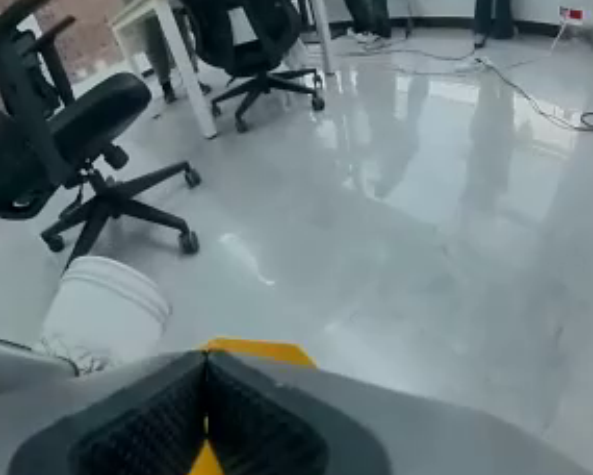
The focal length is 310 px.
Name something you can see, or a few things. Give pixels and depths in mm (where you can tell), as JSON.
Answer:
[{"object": "bin", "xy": [263, 357]}, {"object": "cup", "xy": [105, 303], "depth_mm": 144}]

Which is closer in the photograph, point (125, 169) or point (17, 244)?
point (17, 244)

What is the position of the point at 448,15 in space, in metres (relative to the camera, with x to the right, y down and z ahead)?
(1.329, -1.703, 2.192)

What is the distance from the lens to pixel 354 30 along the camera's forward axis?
240.7 cm

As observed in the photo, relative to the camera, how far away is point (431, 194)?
0.89 meters

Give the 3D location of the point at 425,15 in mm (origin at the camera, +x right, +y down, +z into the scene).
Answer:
(1188, -1787, 2310)

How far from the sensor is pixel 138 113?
64.4 cm

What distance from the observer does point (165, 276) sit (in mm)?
818

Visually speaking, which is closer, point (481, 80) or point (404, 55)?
point (481, 80)

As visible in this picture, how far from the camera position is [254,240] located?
0.87 metres

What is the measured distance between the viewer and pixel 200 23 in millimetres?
1107

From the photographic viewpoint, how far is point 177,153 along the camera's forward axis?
1.42m

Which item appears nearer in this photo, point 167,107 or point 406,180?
point 406,180

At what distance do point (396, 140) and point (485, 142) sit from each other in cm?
30.6

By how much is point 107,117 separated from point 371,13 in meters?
2.40

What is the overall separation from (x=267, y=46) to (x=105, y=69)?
3.50m

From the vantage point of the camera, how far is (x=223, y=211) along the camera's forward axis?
995 millimetres

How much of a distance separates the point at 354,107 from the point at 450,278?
0.99 meters
